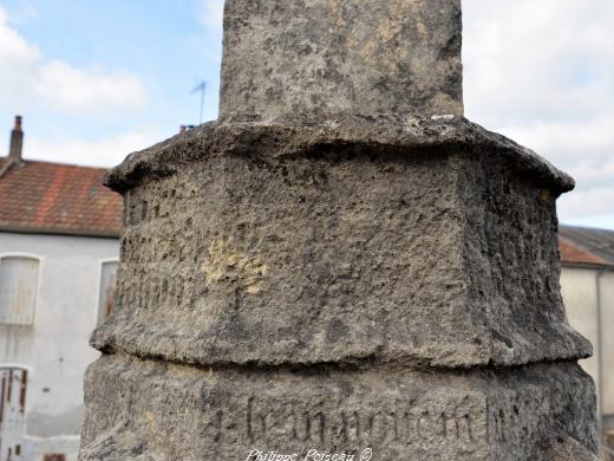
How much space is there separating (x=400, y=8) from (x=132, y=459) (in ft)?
4.54

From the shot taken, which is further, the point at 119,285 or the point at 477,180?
the point at 119,285

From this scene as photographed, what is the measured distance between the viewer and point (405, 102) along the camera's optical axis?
163cm

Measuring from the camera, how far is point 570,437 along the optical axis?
1.48 metres

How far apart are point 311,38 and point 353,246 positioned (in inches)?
25.2

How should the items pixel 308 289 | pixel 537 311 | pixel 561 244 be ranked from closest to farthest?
pixel 308 289 → pixel 537 311 → pixel 561 244

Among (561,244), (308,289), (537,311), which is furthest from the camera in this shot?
(561,244)

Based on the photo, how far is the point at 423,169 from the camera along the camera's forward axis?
4.58 feet

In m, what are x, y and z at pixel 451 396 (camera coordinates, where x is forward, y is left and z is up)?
(1.27, -0.31, -0.36)

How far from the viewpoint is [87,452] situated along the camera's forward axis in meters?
1.45

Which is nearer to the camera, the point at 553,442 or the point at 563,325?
the point at 553,442

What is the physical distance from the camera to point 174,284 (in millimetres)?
1537

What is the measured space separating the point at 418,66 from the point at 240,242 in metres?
0.72

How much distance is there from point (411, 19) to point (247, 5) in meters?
0.48

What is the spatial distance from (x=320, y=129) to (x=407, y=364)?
58 cm

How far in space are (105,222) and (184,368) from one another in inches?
469

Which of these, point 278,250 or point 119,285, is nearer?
point 278,250

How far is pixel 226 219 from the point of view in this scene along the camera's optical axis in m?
1.42

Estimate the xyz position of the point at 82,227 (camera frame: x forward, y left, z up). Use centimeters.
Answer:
(1233, 472, 6)

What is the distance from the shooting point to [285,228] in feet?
4.61

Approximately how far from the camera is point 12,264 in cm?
1208

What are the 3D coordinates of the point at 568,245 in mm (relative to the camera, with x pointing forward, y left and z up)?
(15855, -7083, -399)

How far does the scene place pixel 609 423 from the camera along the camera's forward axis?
14797 millimetres
